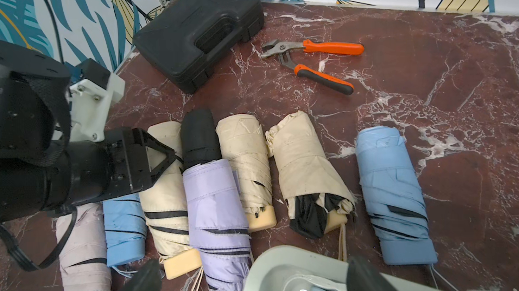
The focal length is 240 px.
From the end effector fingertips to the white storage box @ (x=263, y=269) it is 4 in.
